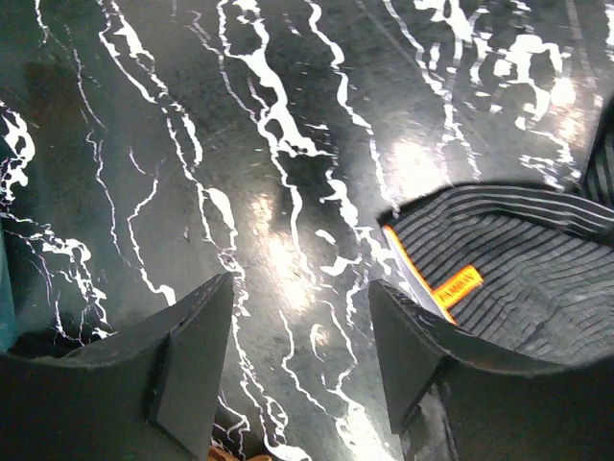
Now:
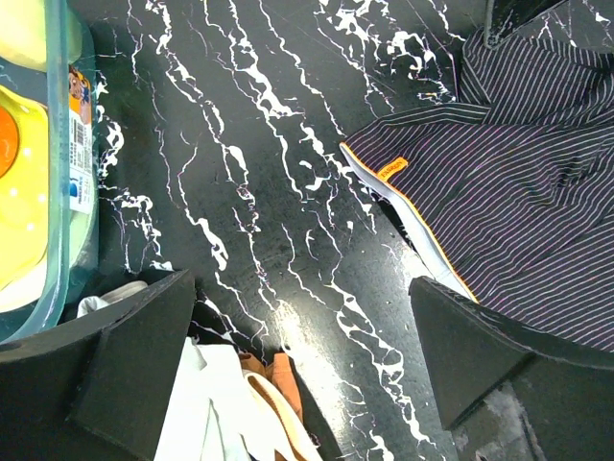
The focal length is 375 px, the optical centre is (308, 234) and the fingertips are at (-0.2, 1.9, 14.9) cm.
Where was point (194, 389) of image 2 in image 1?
out of view
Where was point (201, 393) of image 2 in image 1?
out of view
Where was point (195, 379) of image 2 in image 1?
out of view
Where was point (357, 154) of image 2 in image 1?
[408, 250]
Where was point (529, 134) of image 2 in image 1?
out of view
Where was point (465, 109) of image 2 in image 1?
[587, 209]
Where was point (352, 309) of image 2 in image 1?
[357, 420]
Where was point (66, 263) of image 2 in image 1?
out of view
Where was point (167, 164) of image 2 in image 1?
[110, 199]
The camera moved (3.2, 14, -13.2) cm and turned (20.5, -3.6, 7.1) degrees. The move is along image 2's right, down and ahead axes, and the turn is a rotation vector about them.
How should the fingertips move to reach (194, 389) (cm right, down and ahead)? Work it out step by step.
In image 1: out of view, so can't triangulate
Estimated depth ≈ 28.8 cm
Right of the camera = (x - centre x) × depth / focal length = (194 - 308) × 28.8 / 375 = -8.8 cm
Down from the camera = (y - centre y) × depth / focal length = (389 - 234) × 28.8 / 375 = 11.9 cm
From the fingertips = (right, down, depth) - fingertips = (-8.8, 11.9, 28.8) - (-0.2, 1.9, 14.9) = (-8.6, 10.0, 13.9) cm
Between the fingers? no
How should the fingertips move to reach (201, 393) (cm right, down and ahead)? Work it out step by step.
In image 1: out of view, so can't triangulate
Estimated depth ≈ 28.9 cm
Right of the camera ≈ -8.3 cm
Down from the camera ≈ 12.4 cm
From the fingertips = (right, down, depth) - fingertips = (-8.3, 12.4, 28.9) - (-0.2, 1.9, 14.9) = (-8.1, 10.5, 14.0) cm
Between the fingers? no
